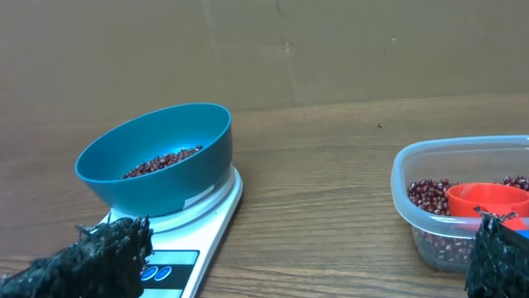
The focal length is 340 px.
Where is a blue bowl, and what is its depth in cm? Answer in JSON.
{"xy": [184, 125], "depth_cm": 45.2}
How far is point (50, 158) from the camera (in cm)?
61.1
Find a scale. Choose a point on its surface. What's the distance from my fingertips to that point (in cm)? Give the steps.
Where the fingertips would meet: pixel (312, 236), depth ≈ 9.5 cm
Scale: pixel (188, 230), depth ≈ 34.6 cm
Ahead = object depth - fingertip depth = 34.6 - 9.5 = 25.1 cm
Right of the fingertips ≈ -12.9 cm
Down from the fingertips ≈ 8.6 cm
Distance = sqrt(ahead^2 + right^2 + down^2) = sqrt(25.1^2 + (-12.9)^2 + 8.6^2) = 29.5 cm
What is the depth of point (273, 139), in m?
0.548
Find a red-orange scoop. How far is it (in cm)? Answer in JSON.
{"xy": [500, 199], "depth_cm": 28.3}
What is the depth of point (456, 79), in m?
0.581
